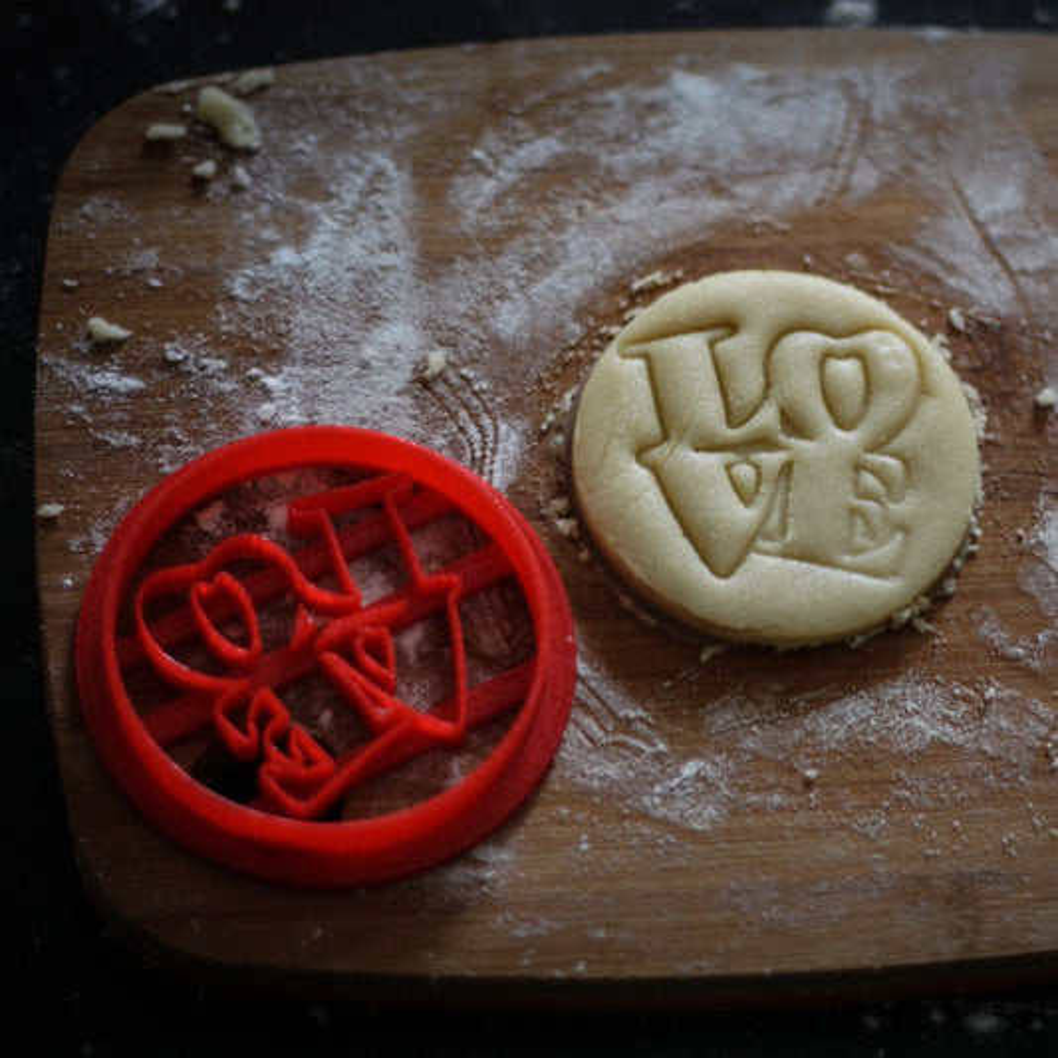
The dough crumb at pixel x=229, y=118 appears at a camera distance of 349 millimeters.
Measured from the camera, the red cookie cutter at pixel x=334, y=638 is 304 millimeters away.
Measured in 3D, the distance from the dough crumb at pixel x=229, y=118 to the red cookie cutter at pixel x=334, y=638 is 107 millimeters.
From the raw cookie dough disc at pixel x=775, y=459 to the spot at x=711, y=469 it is 11 millimeters.
